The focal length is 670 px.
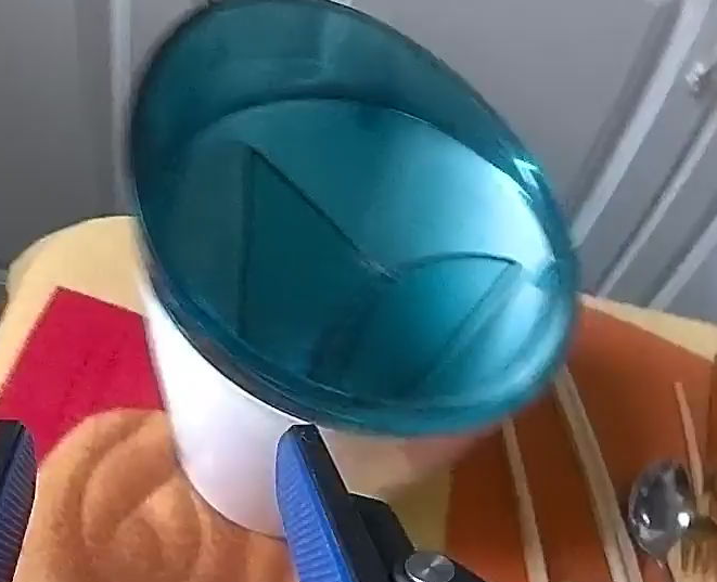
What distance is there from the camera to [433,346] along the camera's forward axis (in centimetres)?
19.4

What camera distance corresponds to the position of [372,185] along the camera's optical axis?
21.2 centimetres

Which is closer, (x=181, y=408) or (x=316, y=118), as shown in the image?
(x=181, y=408)

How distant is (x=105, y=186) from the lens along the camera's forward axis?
0.594 meters

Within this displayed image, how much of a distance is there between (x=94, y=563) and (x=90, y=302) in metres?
0.114

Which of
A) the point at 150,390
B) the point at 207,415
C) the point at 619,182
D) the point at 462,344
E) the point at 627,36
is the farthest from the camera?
the point at 619,182

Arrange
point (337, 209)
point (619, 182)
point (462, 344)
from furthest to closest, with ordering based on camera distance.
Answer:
point (619, 182) → point (337, 209) → point (462, 344)

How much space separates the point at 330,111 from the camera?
7.98 inches

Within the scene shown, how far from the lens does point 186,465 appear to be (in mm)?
221

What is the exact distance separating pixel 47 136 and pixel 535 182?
1.613ft

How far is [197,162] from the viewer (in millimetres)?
177

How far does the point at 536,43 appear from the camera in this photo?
0.491m

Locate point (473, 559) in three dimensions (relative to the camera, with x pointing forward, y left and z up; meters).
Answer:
(0.241, -0.049, -0.101)

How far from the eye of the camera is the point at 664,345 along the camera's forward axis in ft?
1.124

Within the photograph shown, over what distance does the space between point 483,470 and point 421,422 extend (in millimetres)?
141

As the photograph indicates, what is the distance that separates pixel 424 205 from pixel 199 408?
9.6cm

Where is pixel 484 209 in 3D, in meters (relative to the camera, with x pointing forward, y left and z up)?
(0.202, -0.039, 0.024)

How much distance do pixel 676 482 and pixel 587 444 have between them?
0.153ft

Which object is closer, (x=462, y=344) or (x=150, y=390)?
(x=462, y=344)

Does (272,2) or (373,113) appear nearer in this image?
(272,2)

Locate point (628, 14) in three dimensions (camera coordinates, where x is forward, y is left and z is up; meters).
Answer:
(0.469, -0.228, 0.208)

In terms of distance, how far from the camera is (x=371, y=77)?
0.201 m

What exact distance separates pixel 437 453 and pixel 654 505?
0.525 feet
